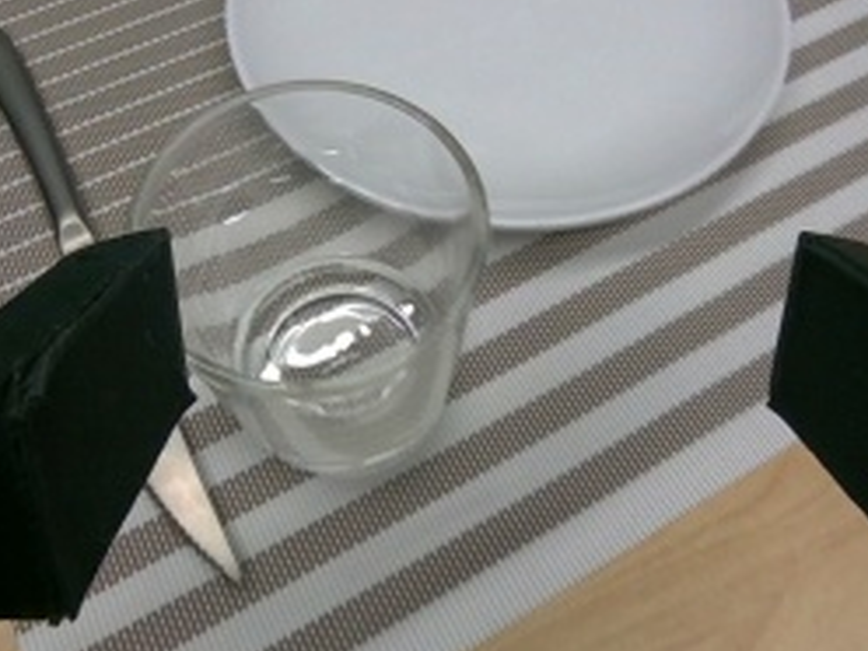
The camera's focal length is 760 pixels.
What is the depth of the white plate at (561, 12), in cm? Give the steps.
Real size: about 19.2 cm
Edges: (232, 54), (785, 54)
Apparent size = 785 - 232 = 553 px
Depth = focal length * real size / apparent size = 760 * 19.2 / 553 = 26.4 cm
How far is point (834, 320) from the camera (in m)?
0.09
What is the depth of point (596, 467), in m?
0.22
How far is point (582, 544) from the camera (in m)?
0.21
